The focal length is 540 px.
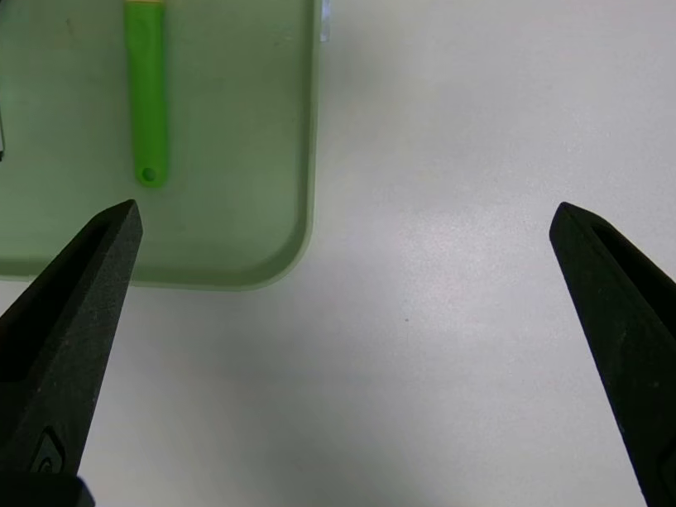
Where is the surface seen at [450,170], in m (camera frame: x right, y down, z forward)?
(0.050, -0.038, 0.247)

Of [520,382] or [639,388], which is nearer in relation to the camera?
[639,388]

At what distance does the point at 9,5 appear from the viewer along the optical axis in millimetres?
218

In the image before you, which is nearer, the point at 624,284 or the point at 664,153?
the point at 624,284

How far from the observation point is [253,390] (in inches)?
10.85

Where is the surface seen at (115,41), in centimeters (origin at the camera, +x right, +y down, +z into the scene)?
(-9.7, -9.2, 22.4)

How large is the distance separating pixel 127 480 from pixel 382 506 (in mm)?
141

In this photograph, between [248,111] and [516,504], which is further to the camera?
[516,504]

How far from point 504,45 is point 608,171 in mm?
75

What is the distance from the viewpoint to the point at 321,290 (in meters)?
0.261

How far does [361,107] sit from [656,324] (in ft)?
0.574

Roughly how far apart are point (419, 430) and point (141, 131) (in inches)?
7.95

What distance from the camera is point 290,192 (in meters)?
0.246

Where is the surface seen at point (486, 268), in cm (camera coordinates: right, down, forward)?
(7.0, 0.7, 26.0)

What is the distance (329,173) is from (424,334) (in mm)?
93

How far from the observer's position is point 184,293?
0.259 metres

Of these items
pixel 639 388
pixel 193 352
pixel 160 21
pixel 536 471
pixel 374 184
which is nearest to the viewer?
pixel 639 388

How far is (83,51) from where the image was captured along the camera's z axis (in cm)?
22.5

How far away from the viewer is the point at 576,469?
29.4cm

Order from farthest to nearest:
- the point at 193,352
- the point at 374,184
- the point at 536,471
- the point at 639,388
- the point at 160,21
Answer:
the point at 536,471, the point at 193,352, the point at 374,184, the point at 160,21, the point at 639,388

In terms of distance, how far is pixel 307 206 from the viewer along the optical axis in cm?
24.7

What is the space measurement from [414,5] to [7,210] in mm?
208

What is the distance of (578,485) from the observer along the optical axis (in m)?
0.296
